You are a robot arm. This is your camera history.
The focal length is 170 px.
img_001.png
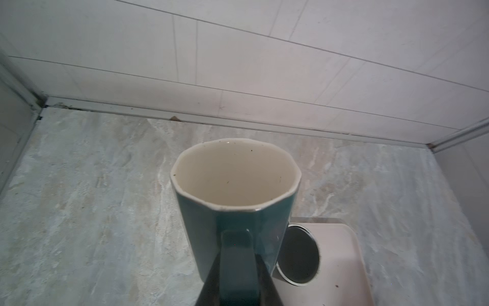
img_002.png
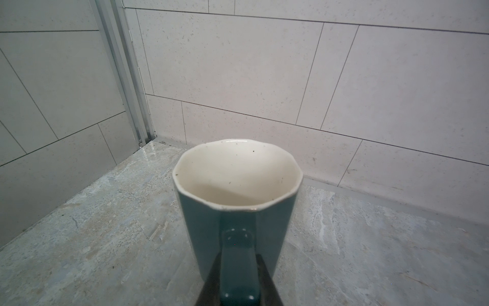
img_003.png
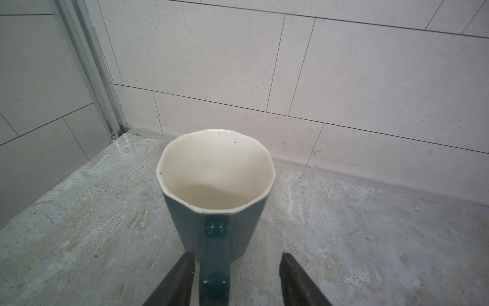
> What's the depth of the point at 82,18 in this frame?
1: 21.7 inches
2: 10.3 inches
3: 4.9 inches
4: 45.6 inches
2
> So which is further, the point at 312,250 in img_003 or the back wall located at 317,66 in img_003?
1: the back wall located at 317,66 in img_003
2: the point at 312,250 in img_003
1
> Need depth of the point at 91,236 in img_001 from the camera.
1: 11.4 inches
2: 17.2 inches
1
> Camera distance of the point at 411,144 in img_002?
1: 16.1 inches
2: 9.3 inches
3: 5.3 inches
2
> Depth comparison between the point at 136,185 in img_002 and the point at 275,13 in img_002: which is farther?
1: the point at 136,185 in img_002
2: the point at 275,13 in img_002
1
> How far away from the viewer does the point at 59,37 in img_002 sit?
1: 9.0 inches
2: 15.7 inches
1
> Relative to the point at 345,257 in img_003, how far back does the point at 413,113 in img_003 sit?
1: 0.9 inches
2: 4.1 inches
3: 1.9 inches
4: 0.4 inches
3
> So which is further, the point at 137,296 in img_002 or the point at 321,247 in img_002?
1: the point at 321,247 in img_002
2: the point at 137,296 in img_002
1
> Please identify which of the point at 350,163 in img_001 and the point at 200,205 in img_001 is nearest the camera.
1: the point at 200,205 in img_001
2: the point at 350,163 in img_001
1
